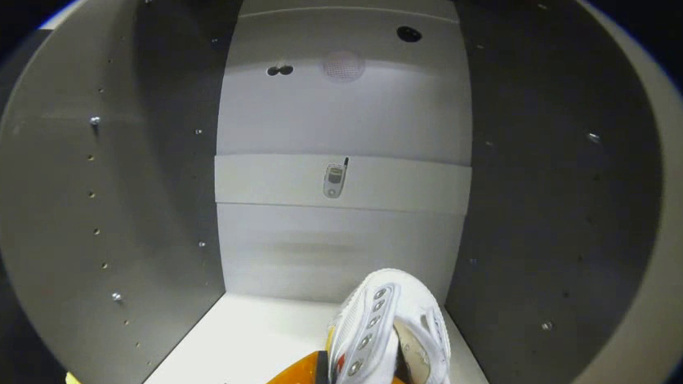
Depth reading at the open white shoe cabinet @ 340,120? (in inches) Round it.
=> 13 inches
How far does the horizontal rail @ 264,180 sit from the open white shoe cabinet @ 340,120? (in inches) Round it.
=> 5 inches
Is the horizontal rail @ 264,180 nearer to the point the photo was taken from than pixel 124,339? Answer yes or no.
=> no
Distance of pixel 152,270 from the lens? (in inches) Round it.
=> 8 inches
